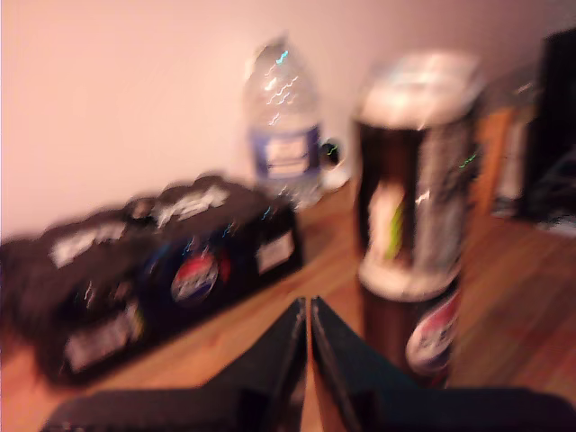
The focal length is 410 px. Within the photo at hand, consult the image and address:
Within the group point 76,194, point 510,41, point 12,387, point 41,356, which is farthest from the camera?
point 510,41

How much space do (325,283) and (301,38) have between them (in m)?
0.559

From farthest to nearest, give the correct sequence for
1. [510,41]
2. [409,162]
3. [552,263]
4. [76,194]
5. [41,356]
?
1. [510,41]
2. [76,194]
3. [552,263]
4. [41,356]
5. [409,162]

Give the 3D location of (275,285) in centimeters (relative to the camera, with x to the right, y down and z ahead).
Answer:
(-2.8, 9.9, 62.3)

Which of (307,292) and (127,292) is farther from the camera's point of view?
(307,292)

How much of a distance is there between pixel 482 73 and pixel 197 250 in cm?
139.0

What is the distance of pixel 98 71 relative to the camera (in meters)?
0.630

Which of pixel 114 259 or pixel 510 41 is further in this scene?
pixel 510 41

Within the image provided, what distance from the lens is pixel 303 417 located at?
16.54 inches

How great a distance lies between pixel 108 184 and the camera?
2.284 feet

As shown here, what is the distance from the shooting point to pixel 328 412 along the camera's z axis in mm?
96

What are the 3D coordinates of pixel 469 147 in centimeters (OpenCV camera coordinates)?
(8.7, -3.7, 20.3)

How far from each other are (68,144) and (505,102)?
64.70 inches

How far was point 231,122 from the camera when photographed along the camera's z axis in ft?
2.698

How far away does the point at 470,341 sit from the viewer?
48.9 cm

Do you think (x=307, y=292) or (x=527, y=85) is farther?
(x=527, y=85)

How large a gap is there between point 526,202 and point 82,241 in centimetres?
129.8

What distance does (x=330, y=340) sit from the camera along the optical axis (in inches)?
3.89

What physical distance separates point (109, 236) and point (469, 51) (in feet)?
4.348

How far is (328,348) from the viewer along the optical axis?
95 millimetres

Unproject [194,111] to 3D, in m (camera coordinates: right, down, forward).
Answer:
(-0.185, -0.205, 0.760)

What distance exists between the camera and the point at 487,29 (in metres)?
1.418

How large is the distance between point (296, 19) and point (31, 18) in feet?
1.633
